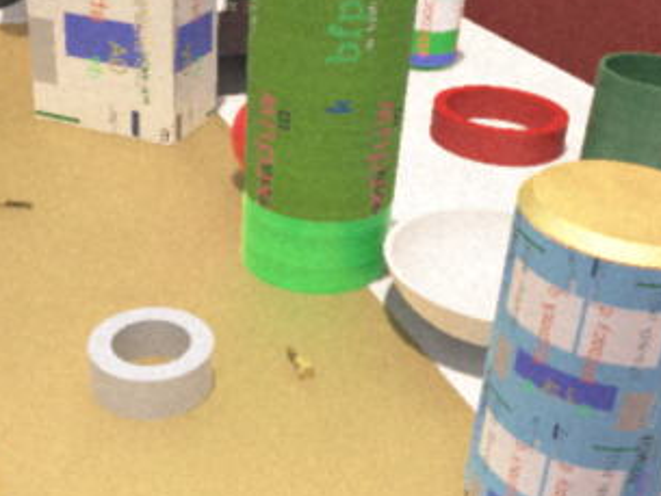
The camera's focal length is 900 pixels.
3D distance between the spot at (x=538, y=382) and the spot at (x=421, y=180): 29.8cm
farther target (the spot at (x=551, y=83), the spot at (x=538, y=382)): the spot at (x=551, y=83)
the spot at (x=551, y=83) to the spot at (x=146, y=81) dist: 35.7cm
